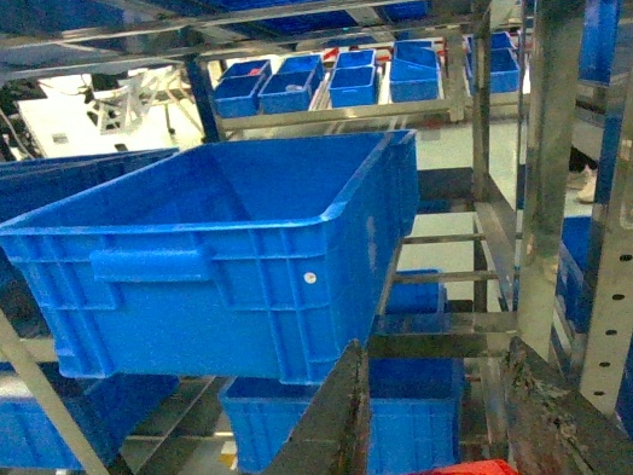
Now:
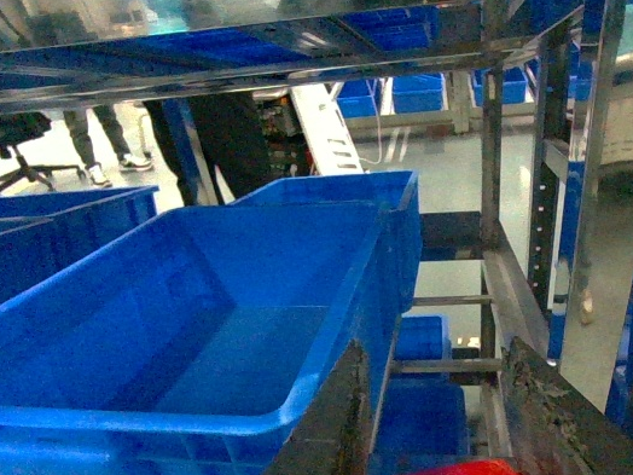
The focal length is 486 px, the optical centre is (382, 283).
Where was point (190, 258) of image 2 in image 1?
[219, 187]
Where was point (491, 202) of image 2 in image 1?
[481, 157]
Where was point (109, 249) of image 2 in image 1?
[158, 164]
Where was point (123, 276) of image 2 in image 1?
[168, 189]
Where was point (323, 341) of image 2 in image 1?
[345, 192]
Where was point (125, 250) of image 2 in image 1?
[169, 169]
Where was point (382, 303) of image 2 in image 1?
[386, 210]
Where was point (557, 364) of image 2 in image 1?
[521, 208]
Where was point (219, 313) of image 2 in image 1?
hidden
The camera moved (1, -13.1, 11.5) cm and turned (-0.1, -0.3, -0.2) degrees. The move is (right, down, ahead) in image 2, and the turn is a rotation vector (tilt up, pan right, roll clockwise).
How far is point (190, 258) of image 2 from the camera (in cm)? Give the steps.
Match in image 1: (219, 187)
Lens distortion: small
With the camera's turn undone = (219, 187) rotated by (0.1, 0.3, 0.2) degrees = (222, 186)
Parallax in y = 186 - 258 = -72 px
Pixels from centre = 186 - 283 = -97 px
Depth = (focal length * move down - pixels from centre * move ahead) / parallax = (486 * (-13.1) - (-97) * 11.5) / (-72) = (-6366.6 - (-1115.5)) / (-72) = -5251.1 / (-72) = 72.9 cm
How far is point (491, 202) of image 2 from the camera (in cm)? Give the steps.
Match in image 1: (481, 157)
Lens distortion: small
With the camera's turn undone = (481, 157) rotated by (0.1, 0.3, 0.2) degrees = (484, 156)
Parallax in y = 156 - 202 = -46 px
Pixels from centre = 156 - 283 = -127 px
Depth = (focal length * move down - pixels from centre * move ahead) / parallax = (486 * (-13.1) - (-127) * 11.5) / (-46) = (-6366.6 - (-1460.5)) / (-46) = -4906.1 / (-46) = 106.7 cm
